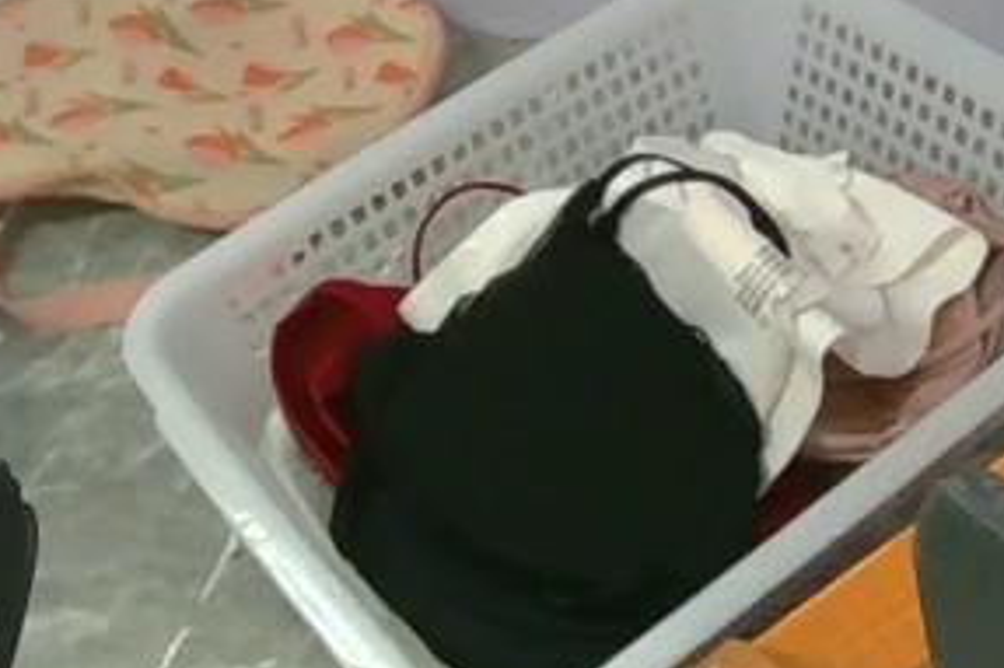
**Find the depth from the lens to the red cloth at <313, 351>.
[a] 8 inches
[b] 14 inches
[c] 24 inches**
c

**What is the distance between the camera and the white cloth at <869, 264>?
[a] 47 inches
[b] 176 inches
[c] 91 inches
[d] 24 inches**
d

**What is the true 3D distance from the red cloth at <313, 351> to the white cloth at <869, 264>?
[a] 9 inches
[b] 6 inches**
a

